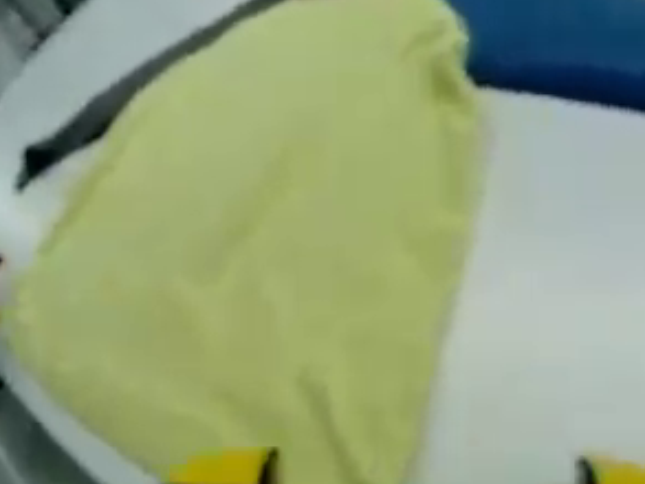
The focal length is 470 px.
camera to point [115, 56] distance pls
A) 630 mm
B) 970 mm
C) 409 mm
A
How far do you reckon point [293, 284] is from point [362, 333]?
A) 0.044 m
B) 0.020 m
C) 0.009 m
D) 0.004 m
A
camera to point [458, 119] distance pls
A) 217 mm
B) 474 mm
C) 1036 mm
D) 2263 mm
A
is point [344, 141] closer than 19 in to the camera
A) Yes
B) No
A
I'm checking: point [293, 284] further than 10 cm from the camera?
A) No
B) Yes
B
